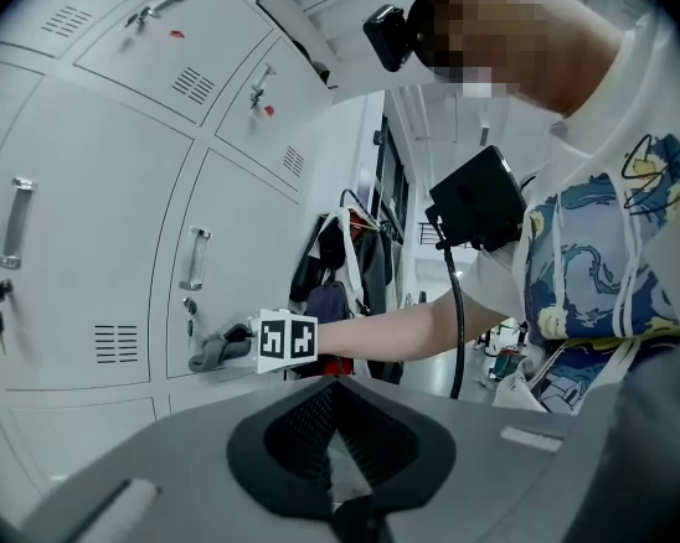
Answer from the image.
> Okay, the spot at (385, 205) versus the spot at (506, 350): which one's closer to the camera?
The spot at (506, 350)
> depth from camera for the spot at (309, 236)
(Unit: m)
1.24 metres
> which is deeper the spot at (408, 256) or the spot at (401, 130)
The spot at (408, 256)
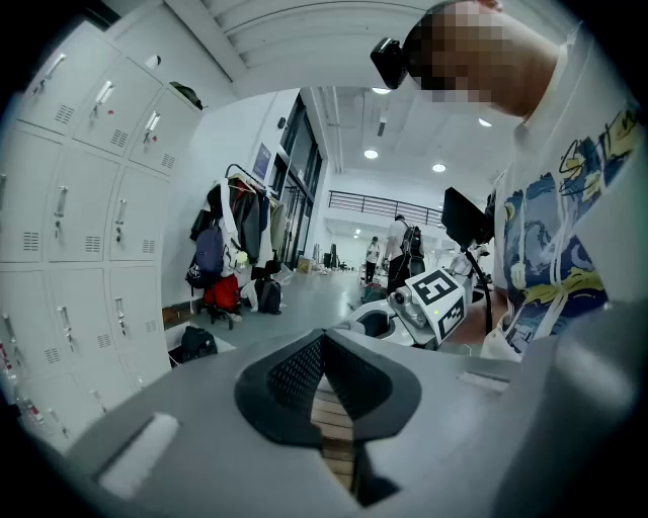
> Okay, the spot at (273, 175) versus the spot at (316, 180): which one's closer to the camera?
The spot at (273, 175)
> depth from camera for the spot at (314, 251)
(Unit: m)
5.64 metres
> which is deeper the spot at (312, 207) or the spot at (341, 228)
The spot at (341, 228)
